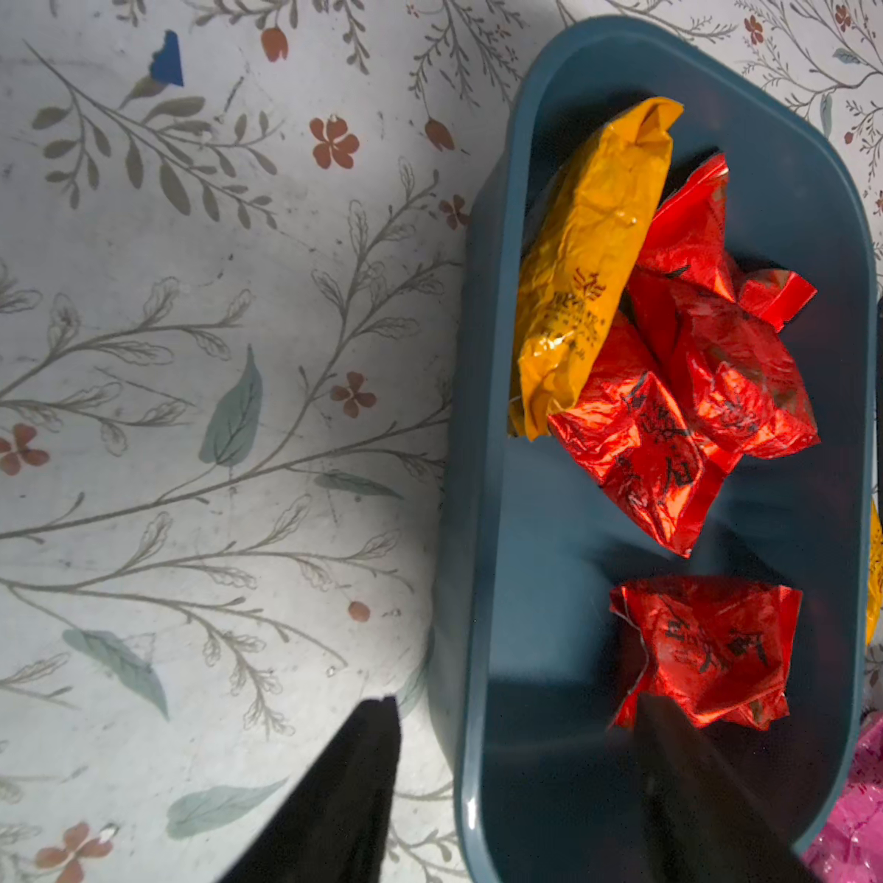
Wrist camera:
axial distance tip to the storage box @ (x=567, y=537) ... 0.103 m
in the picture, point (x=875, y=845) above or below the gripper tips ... below
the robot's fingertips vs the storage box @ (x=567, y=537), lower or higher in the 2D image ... lower
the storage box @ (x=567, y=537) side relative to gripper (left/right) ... right
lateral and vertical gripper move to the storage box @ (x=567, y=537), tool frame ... right: 0.024 m; down: 0.037 m
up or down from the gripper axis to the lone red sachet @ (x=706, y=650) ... down
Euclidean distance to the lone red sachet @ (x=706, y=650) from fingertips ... 0.121 m
